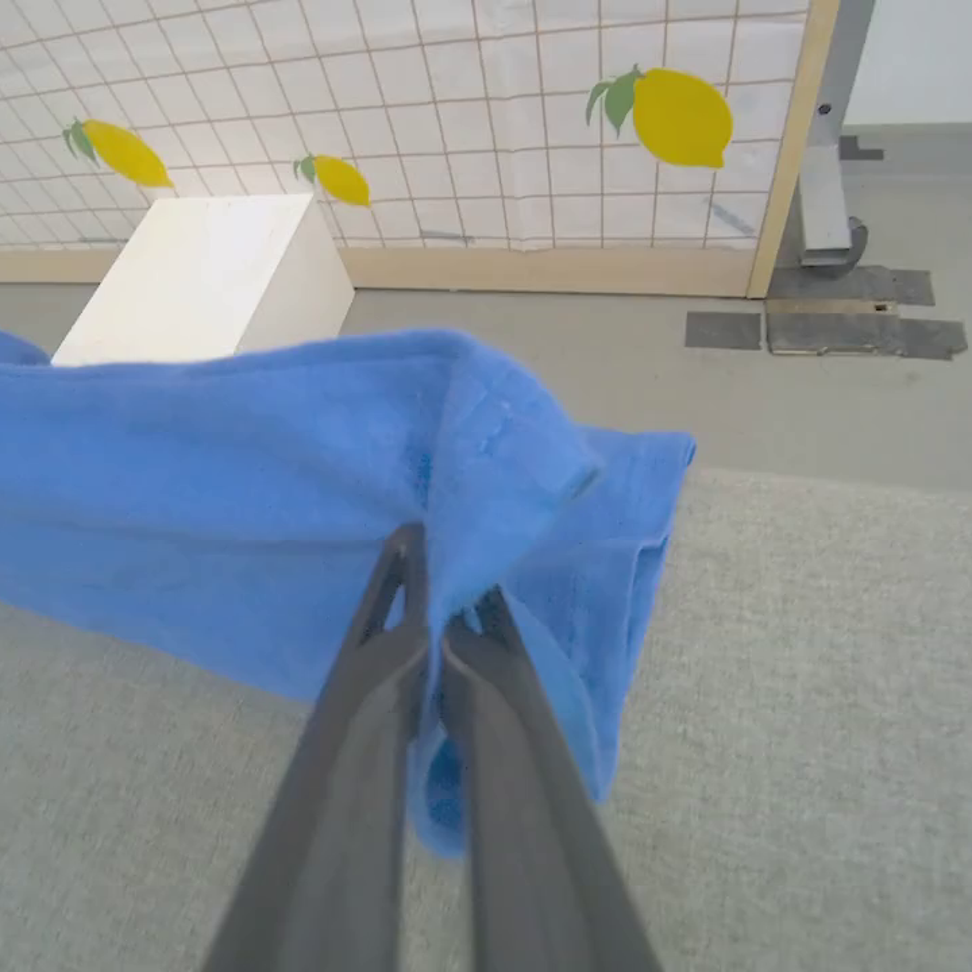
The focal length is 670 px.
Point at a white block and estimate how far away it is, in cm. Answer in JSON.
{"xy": [223, 285], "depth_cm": 69.8}
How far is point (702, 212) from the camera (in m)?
0.639
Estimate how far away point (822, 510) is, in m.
0.220
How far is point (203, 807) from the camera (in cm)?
20.0
